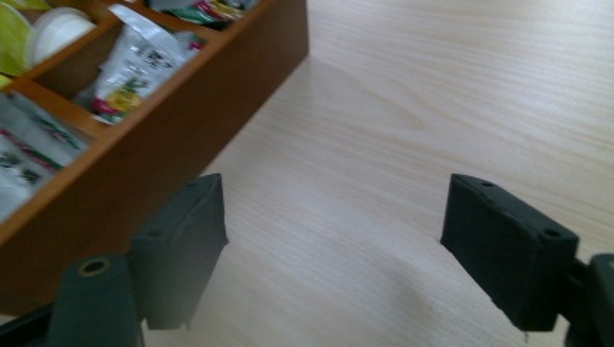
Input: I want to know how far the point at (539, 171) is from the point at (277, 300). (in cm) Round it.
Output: 14
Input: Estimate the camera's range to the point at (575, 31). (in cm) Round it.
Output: 20
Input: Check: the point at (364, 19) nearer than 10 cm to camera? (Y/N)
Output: N
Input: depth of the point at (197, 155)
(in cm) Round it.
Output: 15
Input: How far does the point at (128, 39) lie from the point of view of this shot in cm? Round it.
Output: 15
